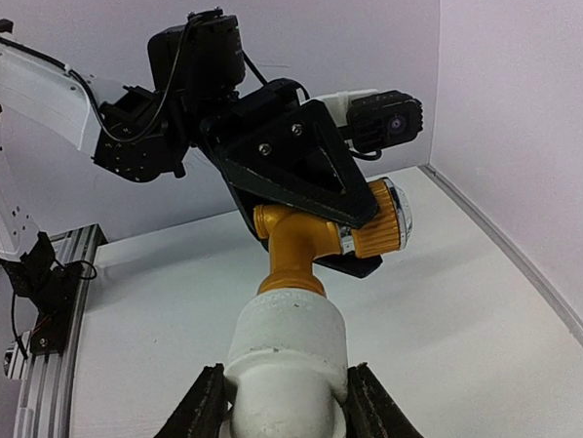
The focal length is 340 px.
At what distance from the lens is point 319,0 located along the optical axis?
1.559 ft

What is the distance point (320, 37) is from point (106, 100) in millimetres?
398

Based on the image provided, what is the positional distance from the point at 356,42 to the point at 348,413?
0.589 meters

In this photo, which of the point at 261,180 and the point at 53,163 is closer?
the point at 261,180

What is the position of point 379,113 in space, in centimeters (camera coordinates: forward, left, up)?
(21.9, -6.1, 7.2)

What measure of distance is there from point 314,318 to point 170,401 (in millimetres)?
370

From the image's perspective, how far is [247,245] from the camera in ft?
1.892

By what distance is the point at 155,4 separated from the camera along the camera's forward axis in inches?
16.39

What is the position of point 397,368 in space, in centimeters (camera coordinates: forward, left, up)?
(37.1, -13.0, -18.3)

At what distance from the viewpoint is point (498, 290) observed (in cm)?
43.2

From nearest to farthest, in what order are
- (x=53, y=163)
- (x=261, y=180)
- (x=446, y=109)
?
(x=261, y=180), (x=53, y=163), (x=446, y=109)

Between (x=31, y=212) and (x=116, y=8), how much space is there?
0.449 meters

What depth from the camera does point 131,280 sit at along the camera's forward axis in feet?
1.753

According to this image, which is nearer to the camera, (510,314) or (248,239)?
(510,314)

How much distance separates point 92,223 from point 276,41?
1.666 ft

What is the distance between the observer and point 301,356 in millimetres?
82

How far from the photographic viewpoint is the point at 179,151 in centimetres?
26.6

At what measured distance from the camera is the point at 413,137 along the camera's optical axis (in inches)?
9.24

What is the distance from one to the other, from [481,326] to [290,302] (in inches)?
16.11

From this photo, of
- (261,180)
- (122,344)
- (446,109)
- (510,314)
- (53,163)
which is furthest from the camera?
(446,109)

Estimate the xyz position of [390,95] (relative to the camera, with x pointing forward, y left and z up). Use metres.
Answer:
(0.221, -0.070, 0.087)

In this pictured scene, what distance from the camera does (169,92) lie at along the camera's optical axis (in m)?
0.231

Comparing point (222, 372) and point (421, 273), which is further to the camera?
point (421, 273)
